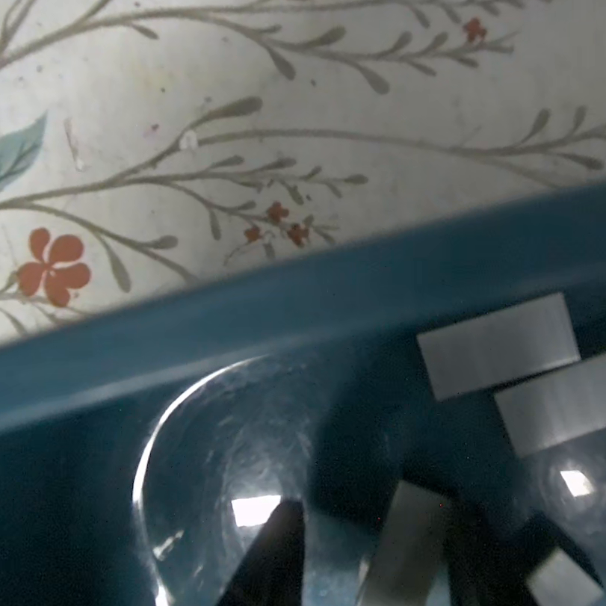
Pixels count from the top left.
I want to know how far the staples is from the camera. (Unit: cm) Round it. Reply in plain English. Answer: Approximately 9 cm.
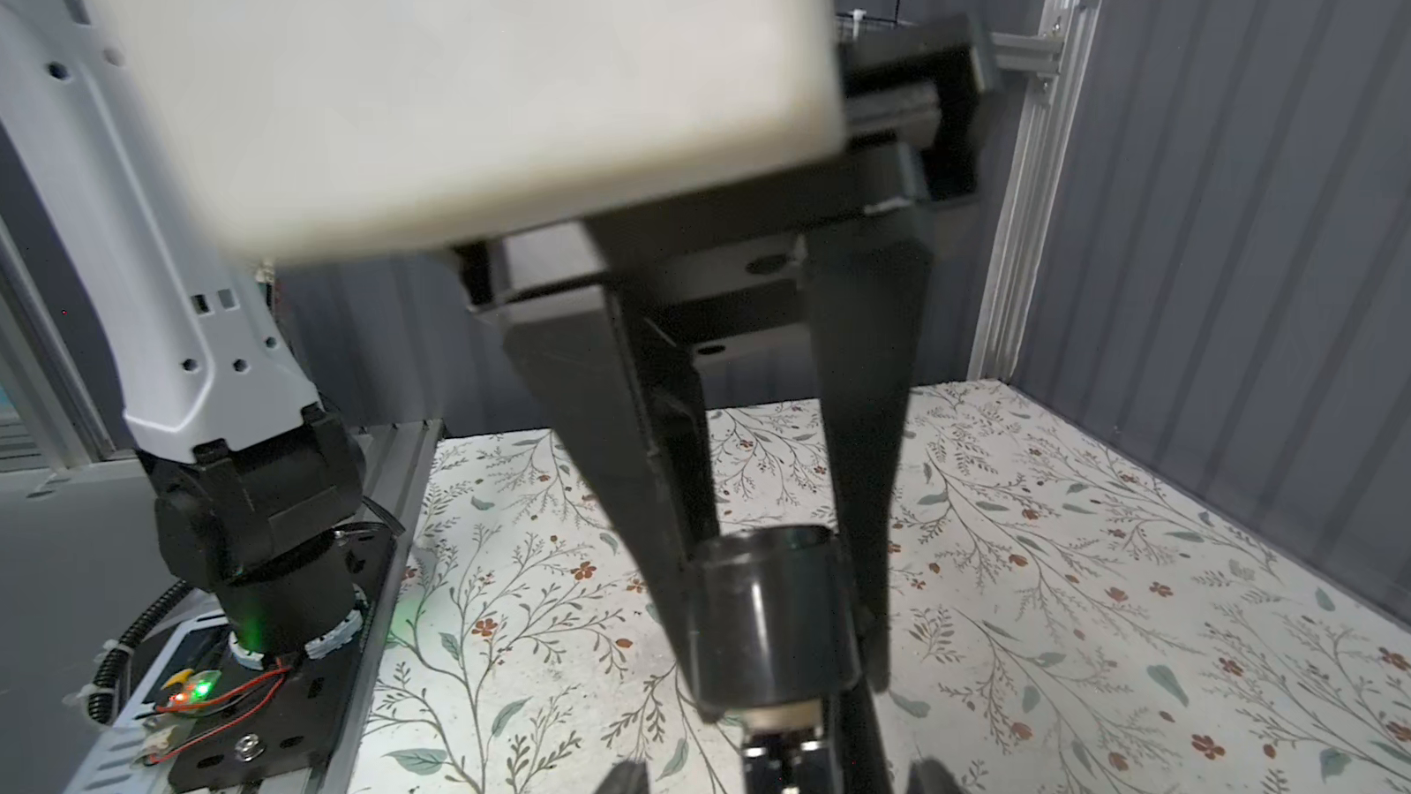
I want to know how far the cover is from the camera. (Unit: cm) Round it. Reply in plain English. Answer: Approximately 9 cm.
